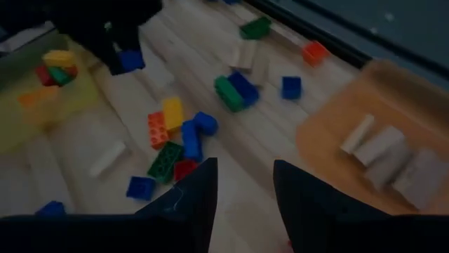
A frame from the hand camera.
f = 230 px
**Question:** Packing a shelf left to right in the order shown in the photo, does the small blue brick at <247, 90> go in before or after the small blue block at <141, 188>?
**Answer:** after

**Question:** Between the yellow brick at <172, 105> and the small blue brick at <247, 90>, which would max() with key set to pixel x return, the yellow brick at <172, 105> or the small blue brick at <247, 90>?
**Answer:** the small blue brick

**Question:** In a selfie-style mirrored version of this photo, is the small blue block at <141, 188> on the left side?
**Answer:** no

